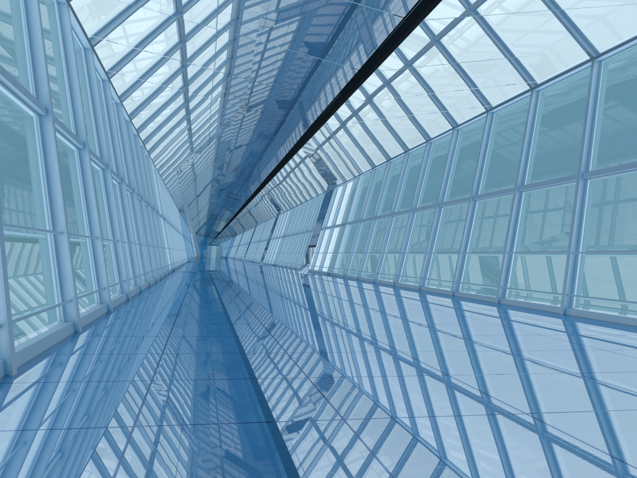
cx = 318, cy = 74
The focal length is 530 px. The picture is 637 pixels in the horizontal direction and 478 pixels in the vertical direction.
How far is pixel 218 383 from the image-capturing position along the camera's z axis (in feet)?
10.9

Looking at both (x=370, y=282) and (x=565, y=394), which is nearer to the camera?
(x=565, y=394)

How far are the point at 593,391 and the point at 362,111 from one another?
7876 millimetres

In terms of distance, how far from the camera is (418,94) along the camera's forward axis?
414 inches

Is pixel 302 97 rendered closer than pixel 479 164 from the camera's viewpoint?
Yes

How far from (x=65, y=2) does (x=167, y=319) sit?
498cm

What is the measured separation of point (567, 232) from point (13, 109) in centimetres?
3723

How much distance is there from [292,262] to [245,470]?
112 ft

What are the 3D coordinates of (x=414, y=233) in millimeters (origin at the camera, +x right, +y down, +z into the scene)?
(6094, 10070, 33392)

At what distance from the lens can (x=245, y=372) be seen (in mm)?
3643

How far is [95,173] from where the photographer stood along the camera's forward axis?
61.6 ft

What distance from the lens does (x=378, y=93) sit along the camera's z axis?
9828 millimetres

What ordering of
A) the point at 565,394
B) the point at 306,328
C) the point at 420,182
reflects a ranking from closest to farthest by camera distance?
the point at 565,394, the point at 306,328, the point at 420,182

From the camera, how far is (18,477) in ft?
6.17

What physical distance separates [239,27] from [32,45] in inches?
109

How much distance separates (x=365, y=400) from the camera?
3009 millimetres

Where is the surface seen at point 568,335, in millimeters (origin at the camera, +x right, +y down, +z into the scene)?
(2806, 2924, 5903)

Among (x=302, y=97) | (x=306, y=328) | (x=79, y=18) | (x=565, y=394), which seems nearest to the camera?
(x=565, y=394)

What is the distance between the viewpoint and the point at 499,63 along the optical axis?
9.15 meters

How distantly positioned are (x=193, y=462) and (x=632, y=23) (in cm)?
846

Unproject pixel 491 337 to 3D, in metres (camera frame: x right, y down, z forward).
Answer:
(1.84, 2.79, 5.60)

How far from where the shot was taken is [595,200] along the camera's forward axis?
41145mm

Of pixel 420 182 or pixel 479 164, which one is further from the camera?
pixel 420 182
